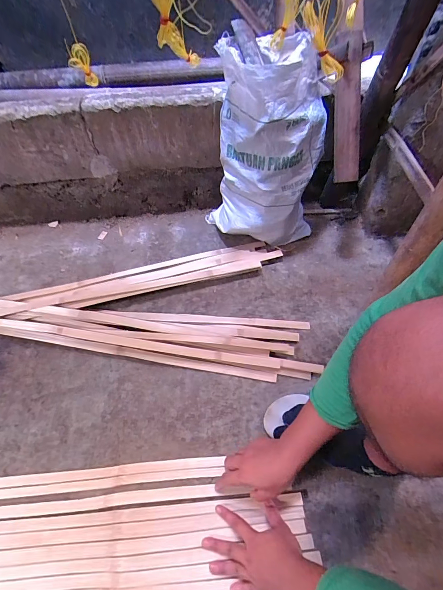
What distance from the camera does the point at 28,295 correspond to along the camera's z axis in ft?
2.722

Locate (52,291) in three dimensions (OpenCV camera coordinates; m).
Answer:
(-0.451, -0.010, 0.838)

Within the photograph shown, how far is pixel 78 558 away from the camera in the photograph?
21.53 inches

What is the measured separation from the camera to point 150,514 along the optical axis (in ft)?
1.900

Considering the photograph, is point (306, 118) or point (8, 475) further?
point (306, 118)

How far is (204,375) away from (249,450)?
0.693ft

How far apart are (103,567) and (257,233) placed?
81.5cm

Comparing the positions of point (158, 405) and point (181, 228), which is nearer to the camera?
point (158, 405)

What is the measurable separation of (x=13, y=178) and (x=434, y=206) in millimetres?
1052

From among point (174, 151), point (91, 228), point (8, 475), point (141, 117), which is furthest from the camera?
point (91, 228)

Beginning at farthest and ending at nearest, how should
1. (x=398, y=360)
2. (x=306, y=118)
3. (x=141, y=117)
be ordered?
(x=141, y=117), (x=306, y=118), (x=398, y=360)

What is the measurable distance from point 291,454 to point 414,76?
2.767 ft

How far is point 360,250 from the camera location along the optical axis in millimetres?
951

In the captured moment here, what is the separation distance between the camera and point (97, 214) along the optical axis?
102.1 centimetres

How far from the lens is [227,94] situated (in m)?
0.731

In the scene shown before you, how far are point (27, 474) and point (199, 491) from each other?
34.7 centimetres

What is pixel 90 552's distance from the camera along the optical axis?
1.808 ft

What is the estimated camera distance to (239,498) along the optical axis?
58.7cm

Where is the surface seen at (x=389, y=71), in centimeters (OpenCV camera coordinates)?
(39.2, -52.1, 73.0)

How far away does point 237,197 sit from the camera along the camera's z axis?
0.849 meters

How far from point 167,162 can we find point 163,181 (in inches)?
2.42

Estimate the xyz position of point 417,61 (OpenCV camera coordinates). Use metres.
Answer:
(0.445, -0.530, 0.710)

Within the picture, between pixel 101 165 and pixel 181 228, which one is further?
pixel 181 228
